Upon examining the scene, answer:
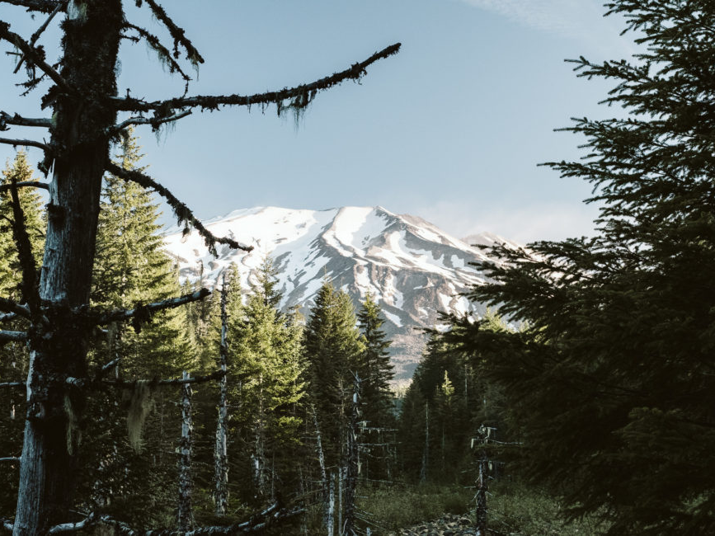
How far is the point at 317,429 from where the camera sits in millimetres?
25037

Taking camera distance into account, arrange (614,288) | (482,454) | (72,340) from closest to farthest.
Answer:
1. (72,340)
2. (614,288)
3. (482,454)

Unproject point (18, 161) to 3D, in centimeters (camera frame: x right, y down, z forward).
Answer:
(-2128, -669, 2633)

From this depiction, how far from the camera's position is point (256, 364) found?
81.4 ft

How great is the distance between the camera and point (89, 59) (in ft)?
9.75

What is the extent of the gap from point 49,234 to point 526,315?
18.3ft

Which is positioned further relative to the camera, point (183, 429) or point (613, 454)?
point (183, 429)

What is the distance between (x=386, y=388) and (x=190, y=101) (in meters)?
40.4

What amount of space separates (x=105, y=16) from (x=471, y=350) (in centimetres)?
483

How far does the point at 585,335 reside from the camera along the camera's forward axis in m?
5.24

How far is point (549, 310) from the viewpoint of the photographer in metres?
5.80

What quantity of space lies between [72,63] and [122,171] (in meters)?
0.77

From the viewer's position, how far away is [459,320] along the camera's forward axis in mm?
5741

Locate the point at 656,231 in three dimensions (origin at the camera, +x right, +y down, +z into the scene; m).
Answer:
(2.83, -0.35, 4.14)

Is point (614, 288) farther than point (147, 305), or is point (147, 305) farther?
point (614, 288)

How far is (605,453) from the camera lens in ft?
14.4

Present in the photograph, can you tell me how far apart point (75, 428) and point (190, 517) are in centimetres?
1571

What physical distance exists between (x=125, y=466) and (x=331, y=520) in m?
15.6

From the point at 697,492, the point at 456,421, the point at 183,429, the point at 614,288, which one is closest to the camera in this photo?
the point at 697,492

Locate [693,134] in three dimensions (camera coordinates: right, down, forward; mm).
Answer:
(4050, -1608, 5291)

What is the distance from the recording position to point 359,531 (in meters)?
23.5

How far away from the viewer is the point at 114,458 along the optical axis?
11489mm

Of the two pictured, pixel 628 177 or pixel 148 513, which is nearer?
pixel 628 177
